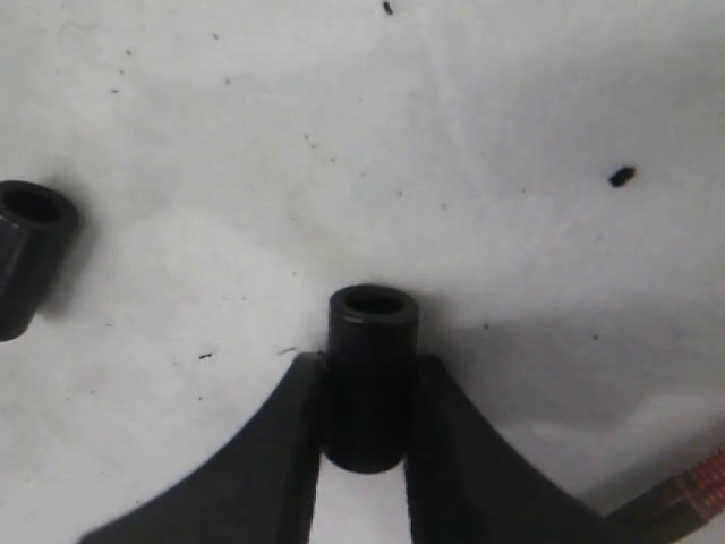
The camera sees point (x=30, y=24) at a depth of 115 mm.
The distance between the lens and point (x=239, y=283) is 122 mm.
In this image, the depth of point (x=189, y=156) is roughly 116 mm.
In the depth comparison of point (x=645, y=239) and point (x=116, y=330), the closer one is point (x=645, y=239).
